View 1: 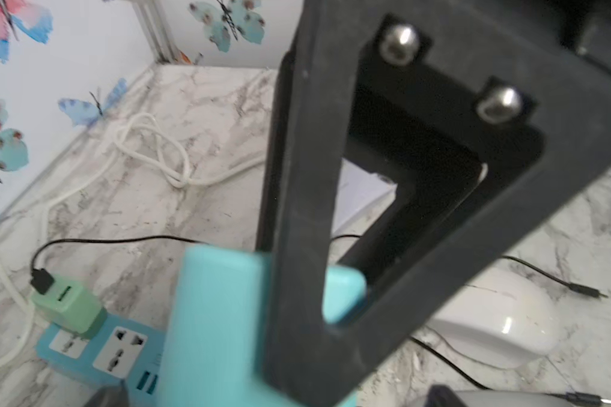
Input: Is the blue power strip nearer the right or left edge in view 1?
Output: left
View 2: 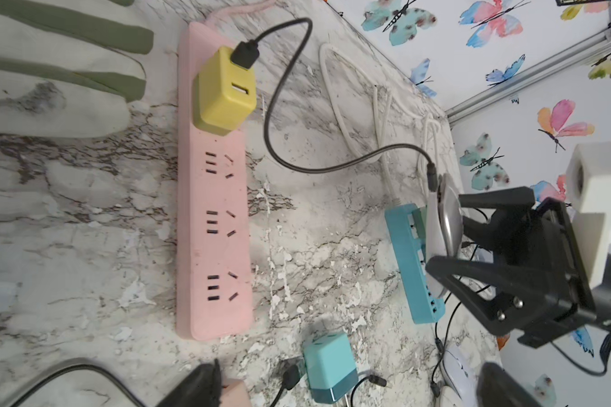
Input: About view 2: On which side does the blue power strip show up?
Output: right
